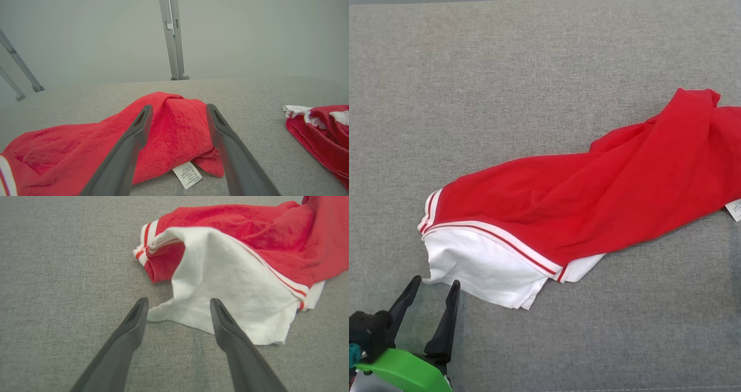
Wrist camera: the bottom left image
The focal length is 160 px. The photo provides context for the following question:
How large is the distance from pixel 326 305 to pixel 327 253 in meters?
0.06

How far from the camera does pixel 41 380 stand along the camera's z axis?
95mm

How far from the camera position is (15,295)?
0.12m

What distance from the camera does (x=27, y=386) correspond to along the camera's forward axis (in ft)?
0.30

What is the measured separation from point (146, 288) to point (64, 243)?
0.10 metres

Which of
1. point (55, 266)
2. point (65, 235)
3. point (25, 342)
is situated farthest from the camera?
point (65, 235)

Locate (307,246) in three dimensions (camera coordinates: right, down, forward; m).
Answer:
(0.149, -0.053, 0.169)

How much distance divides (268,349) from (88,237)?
205 mm

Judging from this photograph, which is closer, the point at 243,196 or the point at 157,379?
the point at 157,379

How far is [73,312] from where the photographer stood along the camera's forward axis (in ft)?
0.39

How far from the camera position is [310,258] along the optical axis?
15.8 cm

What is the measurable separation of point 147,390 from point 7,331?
4.18 inches

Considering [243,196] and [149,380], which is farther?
[243,196]

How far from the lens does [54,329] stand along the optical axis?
0.11 meters

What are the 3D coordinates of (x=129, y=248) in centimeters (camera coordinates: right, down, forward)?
(-4.6, -4.7, 16.1)

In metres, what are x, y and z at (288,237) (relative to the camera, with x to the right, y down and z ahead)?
(0.129, -0.064, 0.171)

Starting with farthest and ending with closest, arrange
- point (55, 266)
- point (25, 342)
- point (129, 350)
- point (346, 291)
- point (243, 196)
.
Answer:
point (243, 196) → point (346, 291) → point (55, 266) → point (25, 342) → point (129, 350)

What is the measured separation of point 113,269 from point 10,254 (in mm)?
95

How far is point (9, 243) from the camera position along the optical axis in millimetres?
141

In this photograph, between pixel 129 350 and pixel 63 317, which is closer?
pixel 129 350

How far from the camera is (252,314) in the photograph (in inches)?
5.08

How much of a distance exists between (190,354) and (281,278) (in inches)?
4.22

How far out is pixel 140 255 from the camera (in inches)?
5.52
